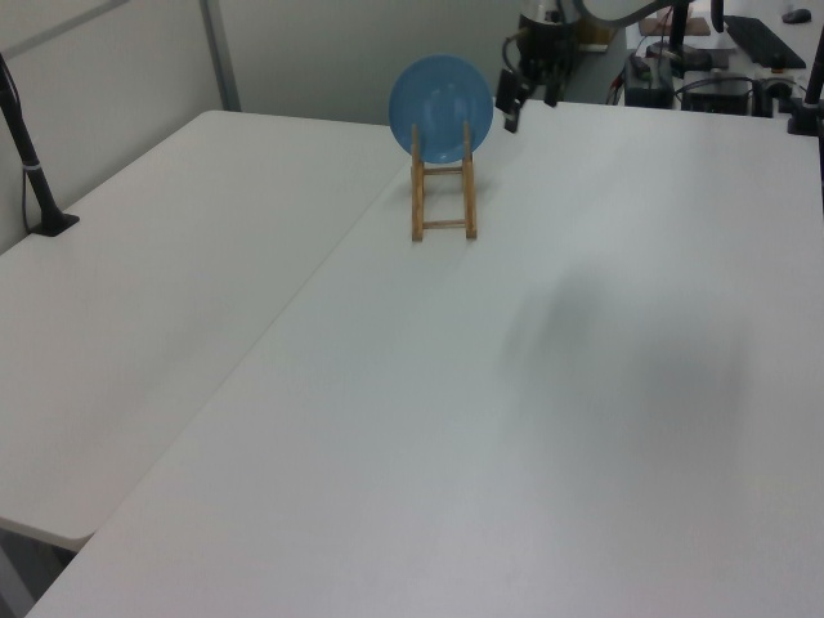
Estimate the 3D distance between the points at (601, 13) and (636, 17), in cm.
4.0
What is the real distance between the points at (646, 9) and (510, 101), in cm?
24.7
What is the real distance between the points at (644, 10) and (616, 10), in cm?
3.2
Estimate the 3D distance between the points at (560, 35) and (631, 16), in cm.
16.2
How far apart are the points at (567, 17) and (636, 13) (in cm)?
14.5
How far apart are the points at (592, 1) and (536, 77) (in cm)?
21.6
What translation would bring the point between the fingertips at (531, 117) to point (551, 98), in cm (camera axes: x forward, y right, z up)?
0.9, 3.2, 3.1
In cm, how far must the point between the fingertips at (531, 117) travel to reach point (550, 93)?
4.9
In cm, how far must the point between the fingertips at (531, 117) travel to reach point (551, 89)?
5.2
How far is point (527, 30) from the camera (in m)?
1.042
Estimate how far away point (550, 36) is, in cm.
103.1
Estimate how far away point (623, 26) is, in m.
0.903
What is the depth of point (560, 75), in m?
1.129
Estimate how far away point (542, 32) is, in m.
1.028
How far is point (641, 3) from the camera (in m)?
0.866
